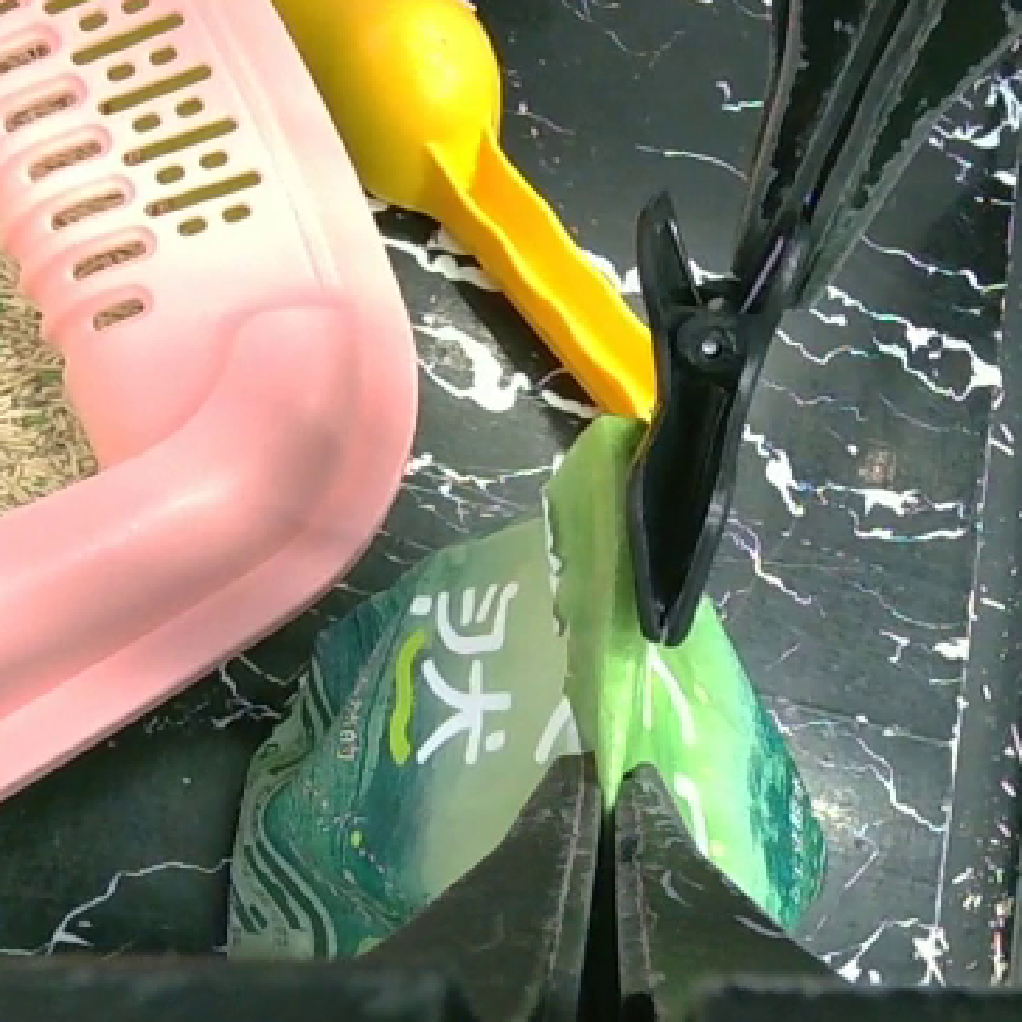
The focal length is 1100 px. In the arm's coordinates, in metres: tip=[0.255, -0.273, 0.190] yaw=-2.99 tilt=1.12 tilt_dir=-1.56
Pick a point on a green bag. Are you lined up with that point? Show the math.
Green bag: at (416, 779)
Going straight down, the gripper lands at: (440, 848)
Offset right in the image ≈ -0.022 m
Offset up in the image ≈ 0.004 m
Image right, in the arm's axes = (cos(yaw), sin(yaw)) = (cos(-2.99), sin(-2.99)) = (-0.989, -0.151)
Image up, in the arm's axes = (-sin(yaw), cos(yaw)) = (0.151, -0.989)
Move = offset right × image right + offset up × image up = -0.022 × (-0.989, -0.151) + 0.004 × (0.151, -0.989) = (0.022, -0.001) m
New position = tip + move = (0.255, -0.273) + (0.022, -0.001) = (0.277, -0.274) m
Length of the move = √(0.022² + (-0.001)²) = 0.022 m
Lined up (within 0.02 m)? 0.022 ≥ 0.02, so no
